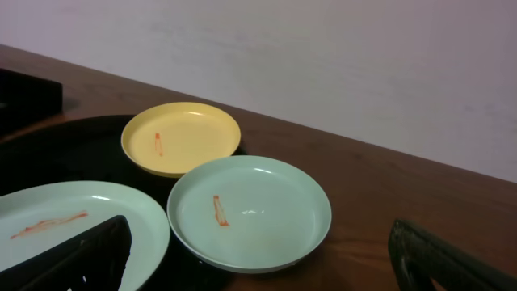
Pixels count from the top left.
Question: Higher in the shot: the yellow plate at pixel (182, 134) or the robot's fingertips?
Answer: In the shot, the yellow plate at pixel (182, 134) appears higher than the robot's fingertips.

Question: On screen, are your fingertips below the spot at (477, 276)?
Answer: No.

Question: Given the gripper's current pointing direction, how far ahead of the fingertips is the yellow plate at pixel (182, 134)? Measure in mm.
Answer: 333 mm forward.

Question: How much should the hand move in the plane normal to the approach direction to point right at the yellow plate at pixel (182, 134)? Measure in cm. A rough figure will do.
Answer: It's 13 cm to the left and 10 cm down.

